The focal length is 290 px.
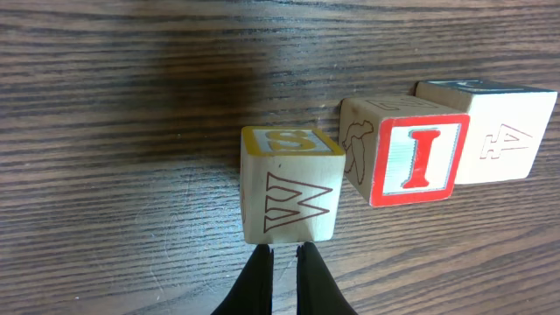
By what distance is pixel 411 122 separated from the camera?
82mm

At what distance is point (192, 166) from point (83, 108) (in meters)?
0.040

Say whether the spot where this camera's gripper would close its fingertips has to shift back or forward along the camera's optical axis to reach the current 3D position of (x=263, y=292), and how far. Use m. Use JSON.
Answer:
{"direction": "back", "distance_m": 0.028}

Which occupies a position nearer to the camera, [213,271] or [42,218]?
[42,218]

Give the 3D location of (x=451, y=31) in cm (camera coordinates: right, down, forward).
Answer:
(6.3, -4.7, 10.4)

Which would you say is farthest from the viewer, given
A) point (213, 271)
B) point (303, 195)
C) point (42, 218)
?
point (213, 271)

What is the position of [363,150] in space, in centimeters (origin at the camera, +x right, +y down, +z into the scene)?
(2.6, -0.2, 9.1)

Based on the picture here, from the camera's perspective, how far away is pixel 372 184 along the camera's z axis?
0.088 metres

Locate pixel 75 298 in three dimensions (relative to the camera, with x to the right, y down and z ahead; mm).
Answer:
(-88, 60, 121)

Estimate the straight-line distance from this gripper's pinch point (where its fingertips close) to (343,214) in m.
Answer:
0.044

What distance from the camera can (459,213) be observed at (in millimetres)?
140

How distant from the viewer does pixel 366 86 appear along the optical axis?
0.107 m

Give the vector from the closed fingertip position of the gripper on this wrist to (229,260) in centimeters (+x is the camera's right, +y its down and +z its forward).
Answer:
(-2.2, 1.2, 3.1)

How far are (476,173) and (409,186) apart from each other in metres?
0.025

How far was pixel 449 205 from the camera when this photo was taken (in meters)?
0.137

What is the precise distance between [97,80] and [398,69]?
0.105 m

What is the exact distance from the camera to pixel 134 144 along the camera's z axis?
3.96 inches

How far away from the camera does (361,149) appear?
9.2cm

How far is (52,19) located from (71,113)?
0.028 meters

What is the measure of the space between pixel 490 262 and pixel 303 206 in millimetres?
141

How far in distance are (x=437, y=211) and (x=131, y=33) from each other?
14.7 centimetres

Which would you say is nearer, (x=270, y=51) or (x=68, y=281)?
(x=270, y=51)

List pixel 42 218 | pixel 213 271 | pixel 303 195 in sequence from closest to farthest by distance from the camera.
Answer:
pixel 303 195
pixel 42 218
pixel 213 271

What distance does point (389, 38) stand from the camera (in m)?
0.101

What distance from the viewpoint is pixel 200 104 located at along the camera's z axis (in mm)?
99

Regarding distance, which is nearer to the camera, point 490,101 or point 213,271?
point 490,101

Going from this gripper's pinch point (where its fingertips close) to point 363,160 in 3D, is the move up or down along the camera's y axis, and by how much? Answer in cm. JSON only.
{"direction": "up", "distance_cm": 3.3}
